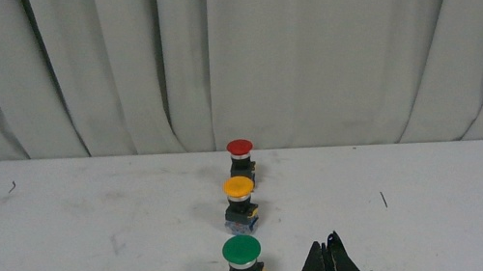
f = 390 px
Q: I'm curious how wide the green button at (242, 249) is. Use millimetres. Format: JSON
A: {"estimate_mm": 38}
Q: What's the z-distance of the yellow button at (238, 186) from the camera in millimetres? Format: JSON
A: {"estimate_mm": 475}
